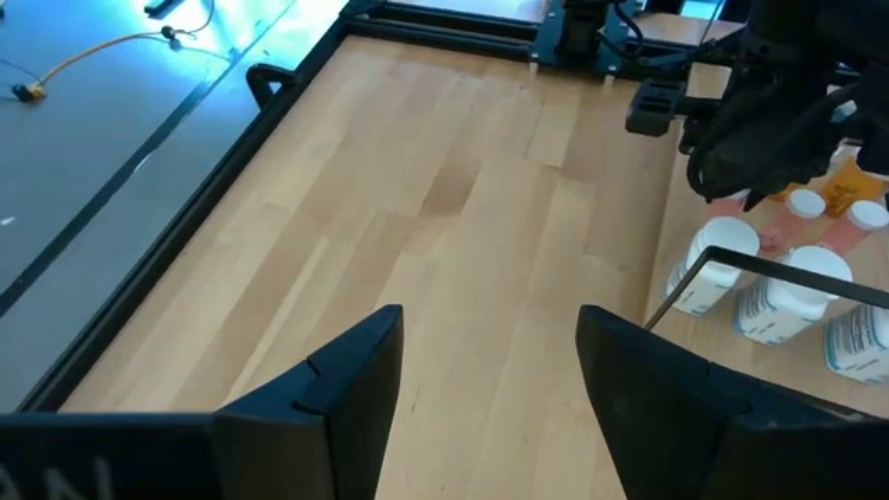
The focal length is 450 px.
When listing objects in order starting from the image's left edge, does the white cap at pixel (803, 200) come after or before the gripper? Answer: after
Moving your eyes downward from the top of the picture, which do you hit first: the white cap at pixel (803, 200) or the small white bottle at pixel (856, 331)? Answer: the white cap
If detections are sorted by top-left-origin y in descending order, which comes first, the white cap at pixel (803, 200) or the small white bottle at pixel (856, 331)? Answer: the small white bottle
